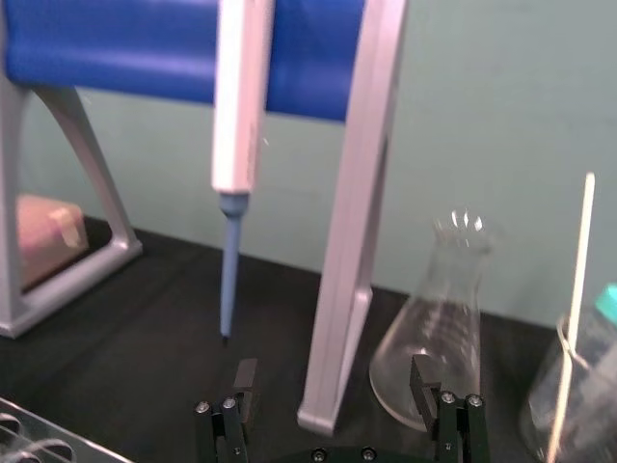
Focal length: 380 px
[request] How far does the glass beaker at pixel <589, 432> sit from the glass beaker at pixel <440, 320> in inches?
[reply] Around 4.4 inches
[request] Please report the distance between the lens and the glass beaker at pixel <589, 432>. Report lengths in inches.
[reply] Around 9.1 inches
